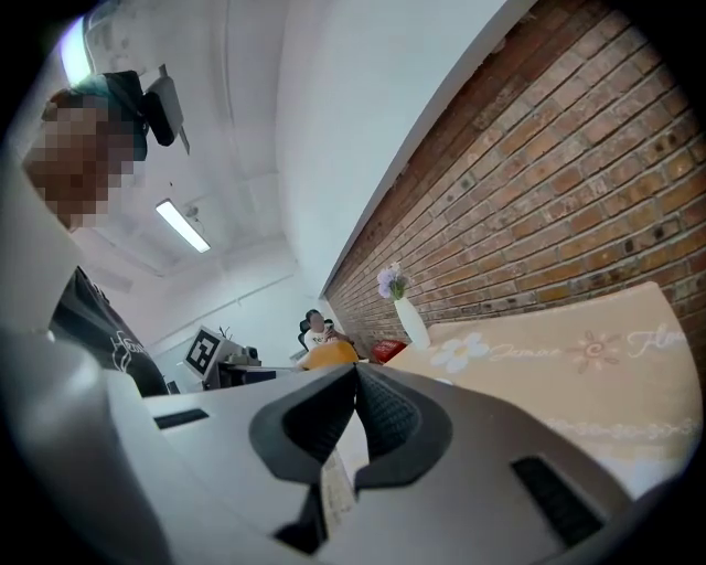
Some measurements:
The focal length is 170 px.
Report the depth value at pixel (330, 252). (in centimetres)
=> 155
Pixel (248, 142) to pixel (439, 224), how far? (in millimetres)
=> 2261
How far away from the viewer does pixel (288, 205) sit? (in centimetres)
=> 222
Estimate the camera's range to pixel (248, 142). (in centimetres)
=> 142
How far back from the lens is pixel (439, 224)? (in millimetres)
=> 664
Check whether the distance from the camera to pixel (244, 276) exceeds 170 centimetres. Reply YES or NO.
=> YES.
